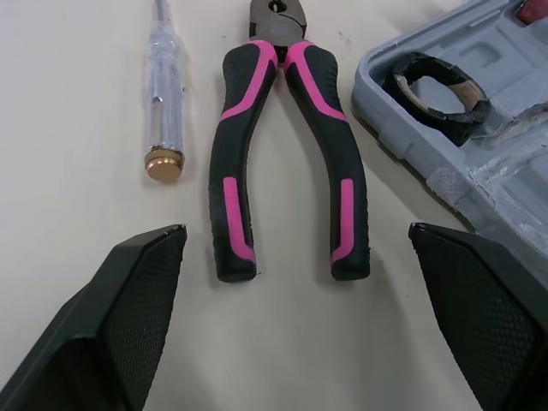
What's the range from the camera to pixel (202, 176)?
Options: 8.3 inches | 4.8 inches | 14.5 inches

4.8 inches

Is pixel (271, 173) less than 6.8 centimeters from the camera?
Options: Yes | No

No

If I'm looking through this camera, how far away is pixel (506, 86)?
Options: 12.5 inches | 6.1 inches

6.1 inches

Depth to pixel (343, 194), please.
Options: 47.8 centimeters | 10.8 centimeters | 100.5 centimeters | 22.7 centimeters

10.8 centimeters

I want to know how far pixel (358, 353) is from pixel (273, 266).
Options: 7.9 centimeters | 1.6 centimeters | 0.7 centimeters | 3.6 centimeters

3.6 centimeters

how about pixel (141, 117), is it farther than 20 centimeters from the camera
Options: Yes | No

No

